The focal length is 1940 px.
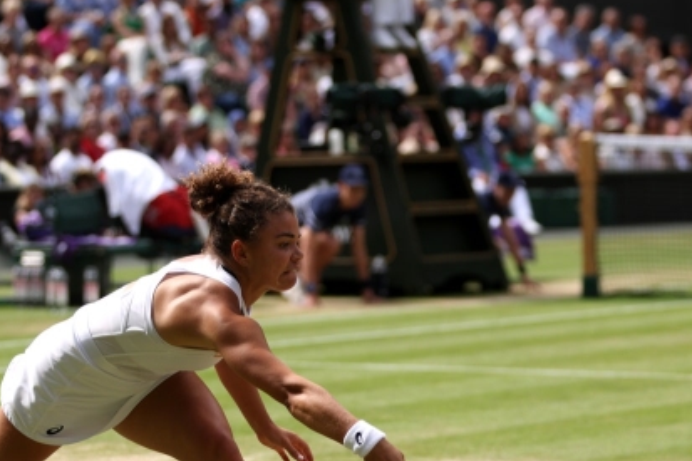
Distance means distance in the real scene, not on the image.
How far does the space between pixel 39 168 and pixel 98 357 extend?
743 inches

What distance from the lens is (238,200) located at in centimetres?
612

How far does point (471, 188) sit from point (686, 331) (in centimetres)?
438

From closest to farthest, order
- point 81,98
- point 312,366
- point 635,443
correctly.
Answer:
point 635,443, point 312,366, point 81,98

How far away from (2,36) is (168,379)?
20584mm

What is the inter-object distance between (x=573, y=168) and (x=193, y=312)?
81.6 feet

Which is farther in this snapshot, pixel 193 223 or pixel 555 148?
pixel 555 148

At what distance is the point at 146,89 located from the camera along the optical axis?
86.2ft

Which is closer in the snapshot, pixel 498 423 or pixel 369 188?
pixel 498 423

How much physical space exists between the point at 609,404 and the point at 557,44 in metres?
21.6

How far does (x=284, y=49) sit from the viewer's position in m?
20.0

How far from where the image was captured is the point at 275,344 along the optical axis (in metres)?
15.7

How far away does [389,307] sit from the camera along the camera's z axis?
1875cm

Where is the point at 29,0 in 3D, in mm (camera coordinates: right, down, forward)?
(-4515, -3271, 27884)

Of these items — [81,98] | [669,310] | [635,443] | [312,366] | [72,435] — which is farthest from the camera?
[81,98]

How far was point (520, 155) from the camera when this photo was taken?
29480 mm

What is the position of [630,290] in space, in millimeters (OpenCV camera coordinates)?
(2970, 629, 20248)

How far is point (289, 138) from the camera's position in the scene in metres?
24.7

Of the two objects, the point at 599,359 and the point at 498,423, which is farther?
the point at 599,359

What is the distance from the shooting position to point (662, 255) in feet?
82.8

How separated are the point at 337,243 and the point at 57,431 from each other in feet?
41.0

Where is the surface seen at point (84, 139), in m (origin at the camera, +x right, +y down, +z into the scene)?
(-3.26, -1.13, 24.34)

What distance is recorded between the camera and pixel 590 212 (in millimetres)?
19214
